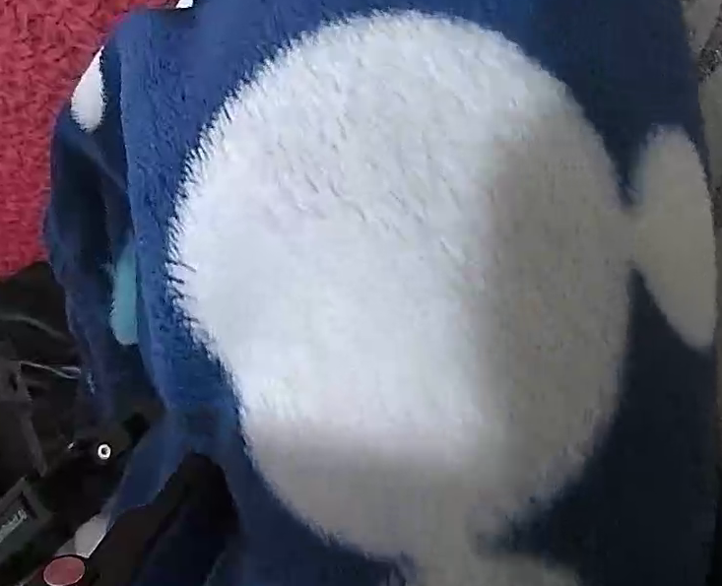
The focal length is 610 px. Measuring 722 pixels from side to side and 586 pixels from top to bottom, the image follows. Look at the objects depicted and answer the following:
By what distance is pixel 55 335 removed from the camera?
2.340ft

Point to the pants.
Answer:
(448, 229)

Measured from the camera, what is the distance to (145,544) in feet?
0.273

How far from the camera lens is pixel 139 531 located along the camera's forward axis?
8.6cm

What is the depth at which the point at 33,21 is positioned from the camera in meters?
0.421

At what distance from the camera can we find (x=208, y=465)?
10.2 cm

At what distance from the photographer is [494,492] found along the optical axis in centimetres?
7.1
